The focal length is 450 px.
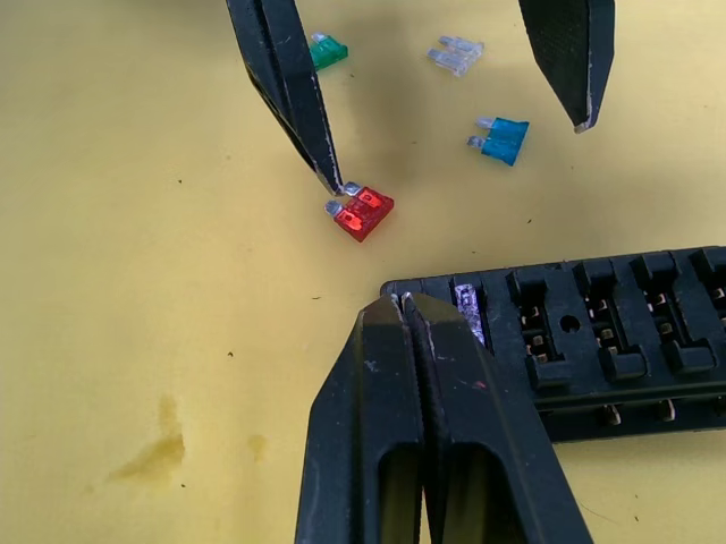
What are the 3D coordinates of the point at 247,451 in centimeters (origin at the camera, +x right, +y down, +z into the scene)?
(-3.2, 5.0, 12.2)

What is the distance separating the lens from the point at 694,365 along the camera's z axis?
0.342ft

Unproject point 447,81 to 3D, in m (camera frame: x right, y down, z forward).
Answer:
(0.035, -0.079, 0.180)

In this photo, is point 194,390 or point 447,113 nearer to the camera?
point 194,390

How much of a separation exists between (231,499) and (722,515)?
0.433ft

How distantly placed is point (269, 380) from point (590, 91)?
0.121 m

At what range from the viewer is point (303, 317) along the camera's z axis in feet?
0.452

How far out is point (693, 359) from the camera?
0.105m

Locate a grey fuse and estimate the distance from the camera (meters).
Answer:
[456,52], 0.186 meters

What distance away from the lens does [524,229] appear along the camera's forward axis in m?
0.152

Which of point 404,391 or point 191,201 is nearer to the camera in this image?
point 404,391

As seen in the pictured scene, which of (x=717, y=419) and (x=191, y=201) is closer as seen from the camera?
(x=717, y=419)

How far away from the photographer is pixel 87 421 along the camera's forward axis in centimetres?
12.5

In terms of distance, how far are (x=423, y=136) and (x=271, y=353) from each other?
9.8 cm

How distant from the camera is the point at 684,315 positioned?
11.1cm

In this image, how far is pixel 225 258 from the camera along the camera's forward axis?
145 mm

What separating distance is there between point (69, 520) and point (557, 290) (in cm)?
14.3

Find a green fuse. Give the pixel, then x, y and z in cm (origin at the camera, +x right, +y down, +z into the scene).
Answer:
[327,50], at (-1.5, -9.2, 18.1)

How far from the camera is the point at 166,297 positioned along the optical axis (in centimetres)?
14.0
